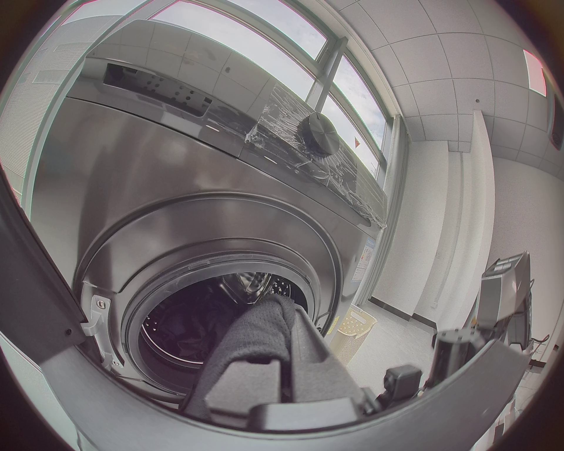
Prompt: Estimate the real-world distance between pixel (x=381, y=338) and pixel (x=317, y=224). (Unit: inches)
Response: 62.5 inches

Prompt: Pixel (x=381, y=338) — depth? (Unit: inches)
Response: 40.7 inches

Prompt: How far off is pixel (x=179, y=272) from whoever took this picture? (Unit: inches)
Response: 5.2 inches

Prompt: Which is farther out, pixel (x=325, y=323) or pixel (x=317, y=224)?
Response: pixel (x=325, y=323)

Prompt: how much deeper in the frame is pixel (x=374, y=171) than pixel (x=364, y=121)
(Unit: inches)
Response: 14.3 inches

Prompt: Let me check the distance from pixel (x=179, y=272) to pixel (x=364, y=121). (Unit: inches)
Response: 84.6 inches

Prompt: depth from camera for pixel (x=382, y=137)
(Unit: inches)
Response: 71.8 inches

Prompt: Straight-line distance, pixel (x=374, y=171) to pixel (x=325, y=323)? (Unit: inches)
Response: 84.0 inches

